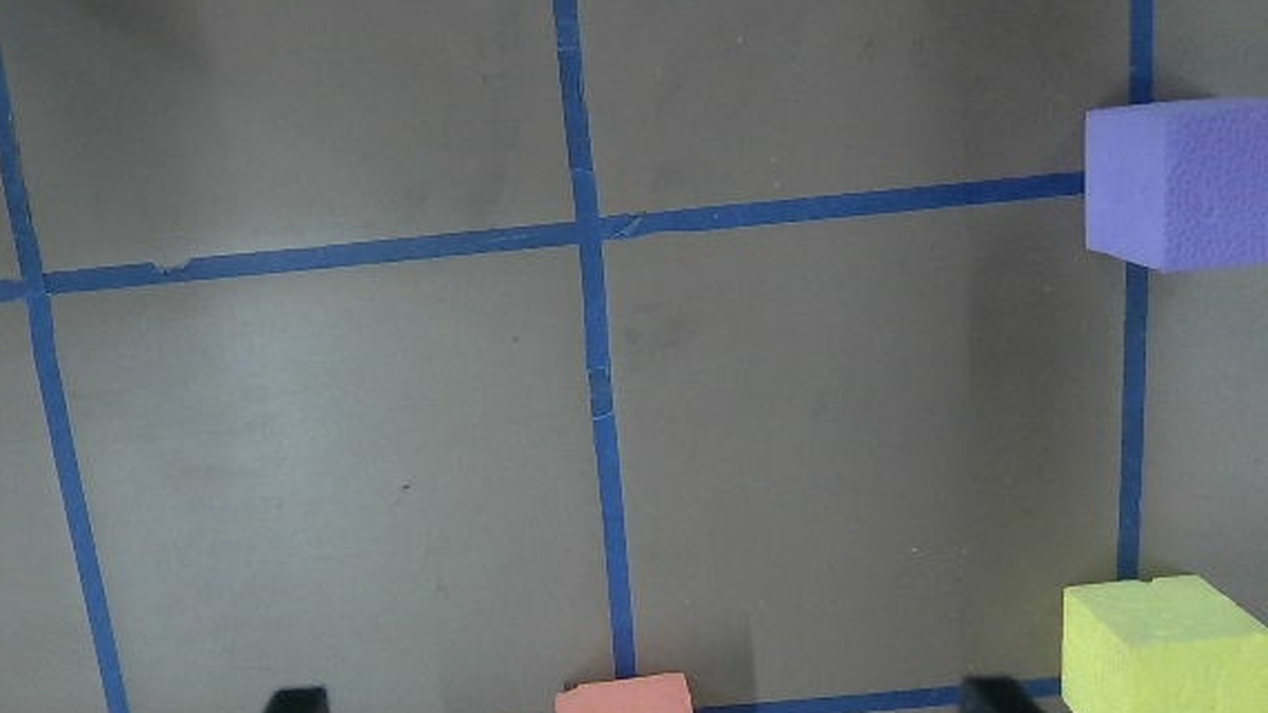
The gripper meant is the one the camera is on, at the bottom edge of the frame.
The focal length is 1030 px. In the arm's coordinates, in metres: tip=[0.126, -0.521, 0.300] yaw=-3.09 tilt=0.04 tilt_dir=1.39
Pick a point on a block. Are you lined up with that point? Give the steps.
Block: at (1162, 656)
Spot straight below the gripper: (596, 362)
Error right in the picture ≈ 0.229 m
Error up in the picture ≈ -0.120 m
Picture right, in the arm's axes = (cos(yaw), sin(yaw)) = (cos(-3.09), sin(-3.09)) = (-0.999, -0.052)
Picture up, in the arm's axes = (-sin(yaw), cos(yaw)) = (0.052, -0.999)
Move = error right · picture right + error up · picture up = 0.229 · (-0.999, -0.052) + (-0.120) · (0.052, -0.999) = (-0.235, 0.108) m
Target = tip + move = (0.126, -0.521) + (-0.235, 0.108) = (-0.109, -0.413) m
Distance to move = √((-0.235)² + 0.108²) = 0.259 m
Lined up (within 0.02 m)? 0.259 ≥ 0.02, so no
